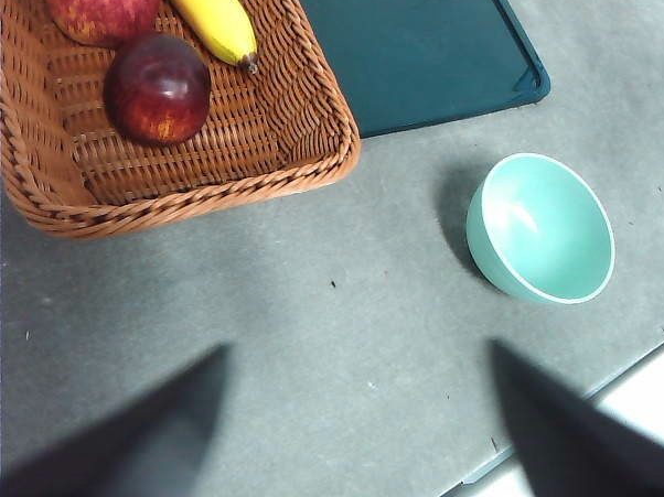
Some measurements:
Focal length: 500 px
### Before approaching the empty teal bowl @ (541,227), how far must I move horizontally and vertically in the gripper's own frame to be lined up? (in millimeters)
right: 156, then down: 78

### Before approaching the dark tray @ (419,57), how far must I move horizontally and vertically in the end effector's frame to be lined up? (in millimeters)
right: 53, then up: 61

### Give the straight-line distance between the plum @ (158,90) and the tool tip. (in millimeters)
223

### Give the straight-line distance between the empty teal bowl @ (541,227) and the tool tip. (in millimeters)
353

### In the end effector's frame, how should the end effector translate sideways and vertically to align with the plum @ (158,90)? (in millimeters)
left: 114, then up: 47

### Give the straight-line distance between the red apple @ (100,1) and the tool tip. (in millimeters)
278

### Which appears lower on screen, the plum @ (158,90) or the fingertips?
the fingertips

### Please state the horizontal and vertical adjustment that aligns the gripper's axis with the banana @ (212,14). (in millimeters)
left: 100, then up: 90

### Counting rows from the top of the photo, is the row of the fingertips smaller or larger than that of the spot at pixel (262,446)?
smaller

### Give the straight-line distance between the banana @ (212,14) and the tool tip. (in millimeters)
293

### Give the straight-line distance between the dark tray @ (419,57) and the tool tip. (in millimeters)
395

